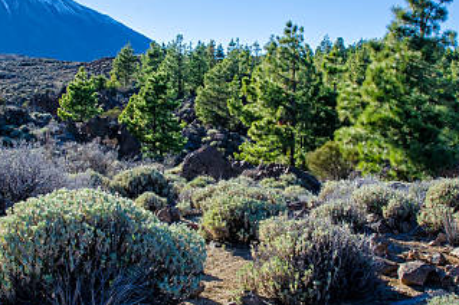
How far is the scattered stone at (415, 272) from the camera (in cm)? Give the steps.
Opposite edges: (396, 270), (433, 270)
True size ≈ 34.8 cm
Apparent size = 433 − 396 = 37 px
Focal length ≈ 450 px
Distance = focal length × true size ÷ apparent size = 450 × 34.8 ÷ 37 = 423.2 cm
